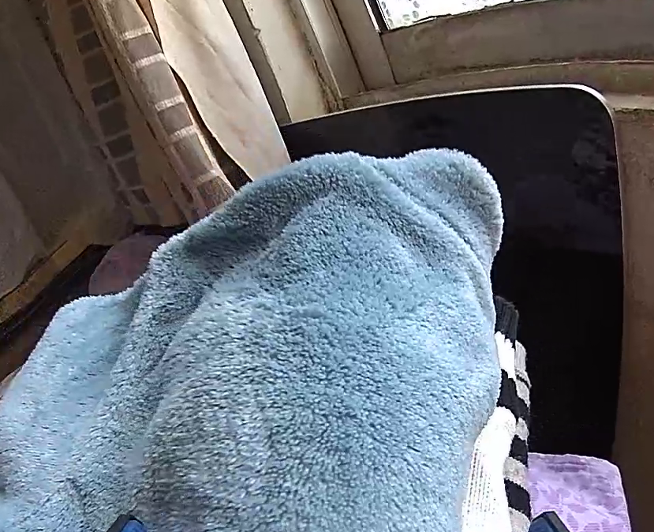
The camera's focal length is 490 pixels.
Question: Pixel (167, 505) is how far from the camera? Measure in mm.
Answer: Close to 105mm.

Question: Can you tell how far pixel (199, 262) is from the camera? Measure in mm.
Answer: Depth: 178mm.

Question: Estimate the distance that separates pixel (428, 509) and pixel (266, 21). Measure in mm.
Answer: They're about 599mm apart.

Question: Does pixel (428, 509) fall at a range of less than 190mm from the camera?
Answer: yes

